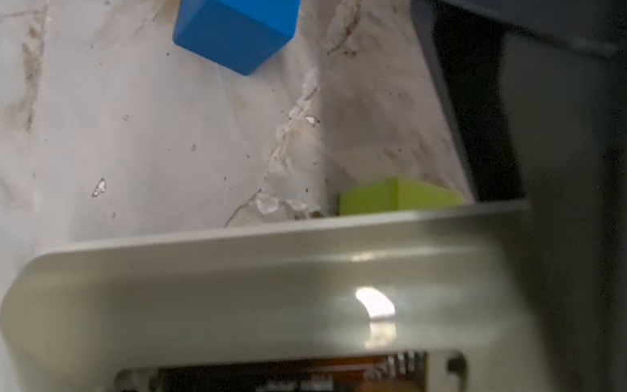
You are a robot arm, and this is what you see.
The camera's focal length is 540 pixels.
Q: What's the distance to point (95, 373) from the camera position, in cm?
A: Roughly 8.5 centimeters from the viewpoint.
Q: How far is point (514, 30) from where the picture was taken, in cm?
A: Approximately 6.6 centimeters.
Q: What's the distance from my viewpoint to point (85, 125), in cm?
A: It's roughly 15.2 centimeters from the lens.
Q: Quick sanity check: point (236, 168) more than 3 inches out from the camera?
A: Yes
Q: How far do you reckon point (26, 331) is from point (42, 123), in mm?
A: I'd say 79 millimeters.
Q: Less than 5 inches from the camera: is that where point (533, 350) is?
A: Yes
